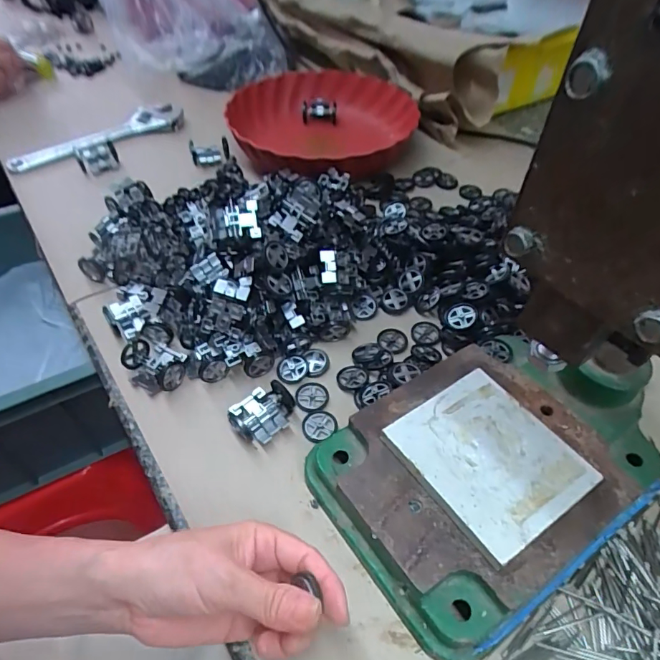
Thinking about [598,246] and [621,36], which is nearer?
[621,36]

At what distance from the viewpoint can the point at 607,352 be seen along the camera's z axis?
0.319m

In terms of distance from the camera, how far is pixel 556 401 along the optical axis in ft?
1.094

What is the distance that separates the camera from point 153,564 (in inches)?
8.86

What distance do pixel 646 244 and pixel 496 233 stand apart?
35.5 cm

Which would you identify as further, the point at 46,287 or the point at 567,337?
the point at 46,287

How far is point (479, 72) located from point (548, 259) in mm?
536

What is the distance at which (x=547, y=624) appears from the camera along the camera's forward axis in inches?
10.40

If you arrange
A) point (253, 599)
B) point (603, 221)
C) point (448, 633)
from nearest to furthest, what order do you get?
point (603, 221)
point (253, 599)
point (448, 633)

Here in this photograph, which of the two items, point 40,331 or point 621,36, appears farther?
point 40,331

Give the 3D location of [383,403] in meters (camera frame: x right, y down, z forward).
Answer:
(0.039, 0.054, 0.328)

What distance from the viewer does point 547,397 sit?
0.336 m

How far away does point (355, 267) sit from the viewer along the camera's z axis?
0.429 metres

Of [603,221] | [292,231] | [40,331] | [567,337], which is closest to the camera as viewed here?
[603,221]

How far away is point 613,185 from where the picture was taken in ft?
0.490

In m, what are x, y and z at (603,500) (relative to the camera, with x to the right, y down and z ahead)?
(0.172, 0.108, 0.279)

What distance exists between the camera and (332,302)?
1.362ft

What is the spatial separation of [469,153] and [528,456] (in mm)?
485

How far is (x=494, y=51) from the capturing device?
60.0 centimetres

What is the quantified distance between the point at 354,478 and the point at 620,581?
18.3 centimetres

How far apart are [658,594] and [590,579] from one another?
3.8cm

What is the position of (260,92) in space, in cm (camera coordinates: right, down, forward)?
(-9.4, -31.6, 66.1)

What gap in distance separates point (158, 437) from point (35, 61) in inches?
29.84
